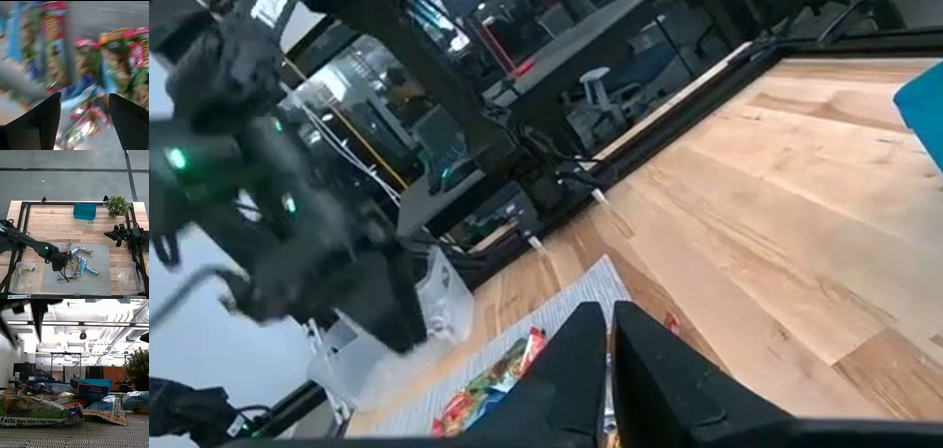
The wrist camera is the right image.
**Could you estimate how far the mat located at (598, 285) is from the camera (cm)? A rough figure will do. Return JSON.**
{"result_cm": 51}

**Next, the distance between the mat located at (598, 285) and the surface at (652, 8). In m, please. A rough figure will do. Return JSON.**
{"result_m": 0.72}

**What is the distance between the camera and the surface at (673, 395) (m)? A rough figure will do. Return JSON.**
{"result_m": 0.07}

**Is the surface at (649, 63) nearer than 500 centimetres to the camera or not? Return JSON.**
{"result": true}

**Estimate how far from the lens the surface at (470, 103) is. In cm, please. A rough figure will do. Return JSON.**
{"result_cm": 66}

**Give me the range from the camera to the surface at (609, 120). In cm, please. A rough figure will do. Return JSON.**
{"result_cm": 238}

